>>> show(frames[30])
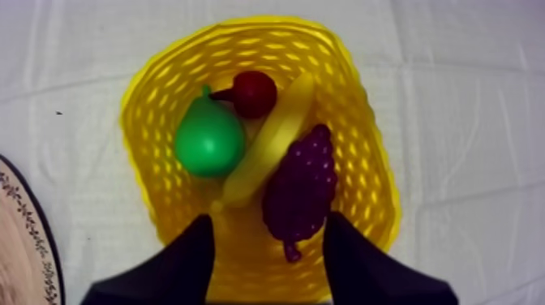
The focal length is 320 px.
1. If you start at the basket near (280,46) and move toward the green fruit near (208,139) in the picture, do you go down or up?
down
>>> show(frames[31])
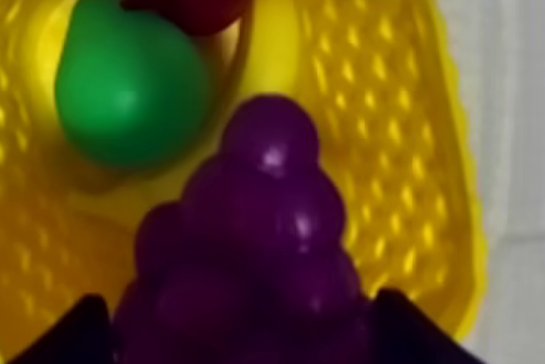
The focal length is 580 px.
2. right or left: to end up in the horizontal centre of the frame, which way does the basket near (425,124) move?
left
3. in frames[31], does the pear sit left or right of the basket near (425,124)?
left
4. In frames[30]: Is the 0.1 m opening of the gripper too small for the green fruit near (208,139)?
nope
